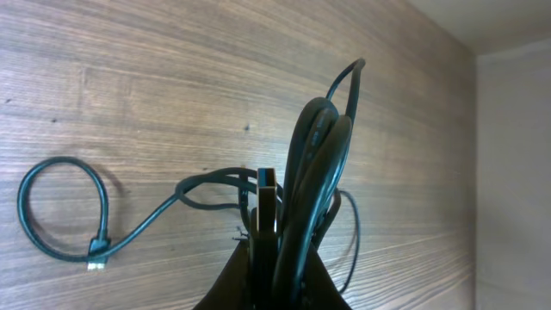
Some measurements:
If you measured straight from the surface at (59,163) to the surface at (498,269) with a ruler, what would you get? Report lengths in cm. 99.4
Depth of the surface at (260,84) from the viewer? Report lengths in cm. 36.1
between the surface at (498,269) and the surface at (59,163) which is further from camera surface at (498,269)
